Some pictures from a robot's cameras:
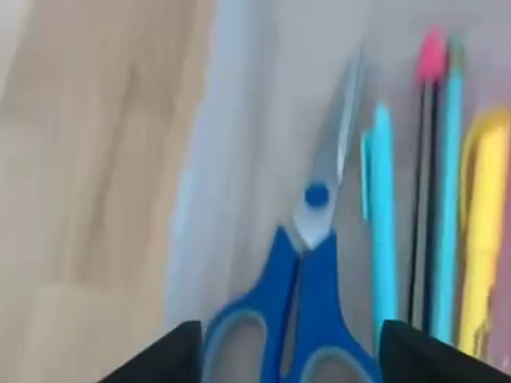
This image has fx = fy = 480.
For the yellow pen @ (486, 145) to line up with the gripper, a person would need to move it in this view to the left.
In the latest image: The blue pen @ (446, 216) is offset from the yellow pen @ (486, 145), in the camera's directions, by 17 millimeters left, 28 millimeters down and 3 millimeters back.
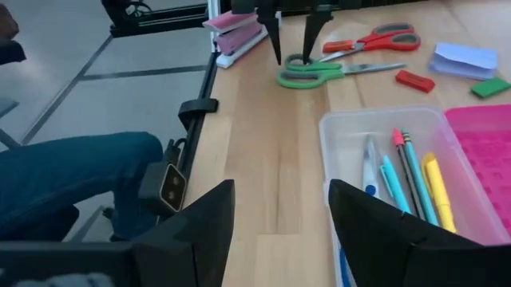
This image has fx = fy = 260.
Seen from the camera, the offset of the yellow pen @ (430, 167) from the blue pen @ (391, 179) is 36 millimeters right, 13 millimeters up and 9 millimeters back.
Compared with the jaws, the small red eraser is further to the right in the image.
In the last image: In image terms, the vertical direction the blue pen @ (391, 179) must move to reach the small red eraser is up.
